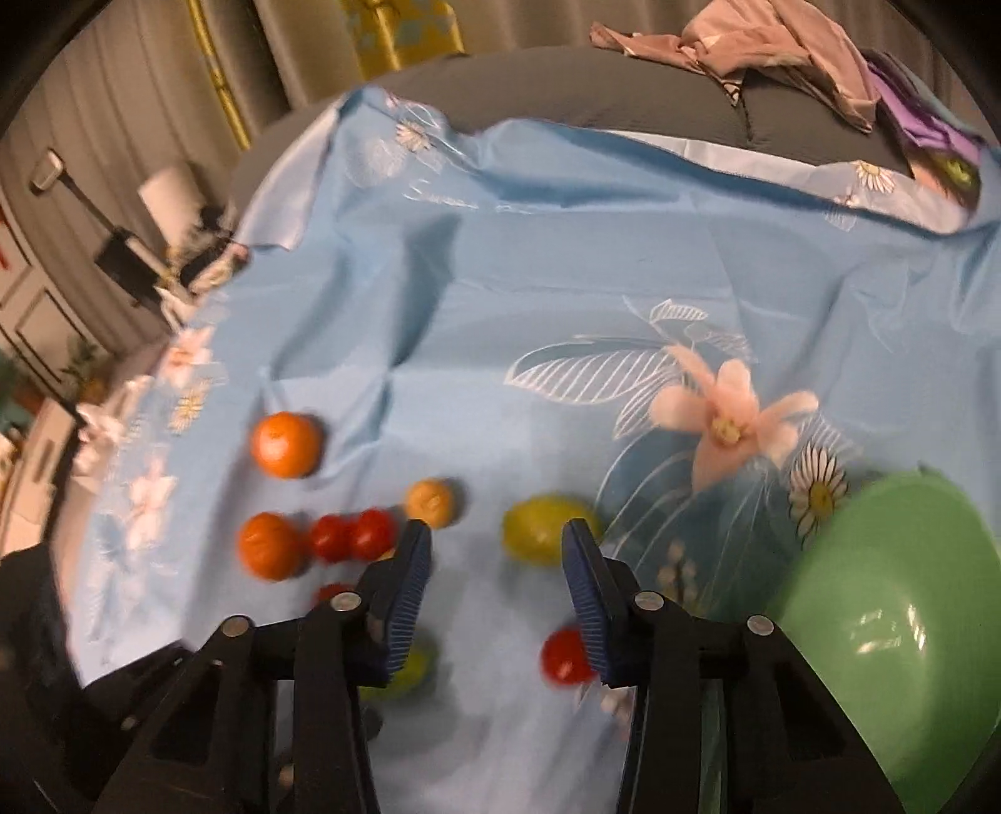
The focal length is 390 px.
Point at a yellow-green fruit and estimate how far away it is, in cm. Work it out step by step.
Position in the image: (533, 524)
Edges: (551, 494), (551, 565)
Apparent span = 565 - 494 = 71 px
Real span ≈ 3.3 cm
Depth = focal length * real span / apparent span = 390 * 3.3 / 71 = 18.1 cm
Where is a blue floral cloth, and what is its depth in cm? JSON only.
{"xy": [523, 309], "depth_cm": 28.1}
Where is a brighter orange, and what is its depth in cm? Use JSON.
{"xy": [286, 442], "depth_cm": 21.7}
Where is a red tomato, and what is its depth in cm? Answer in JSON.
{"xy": [564, 665], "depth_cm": 13.9}
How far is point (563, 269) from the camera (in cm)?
30.8
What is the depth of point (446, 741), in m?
0.14
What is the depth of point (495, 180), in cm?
37.0
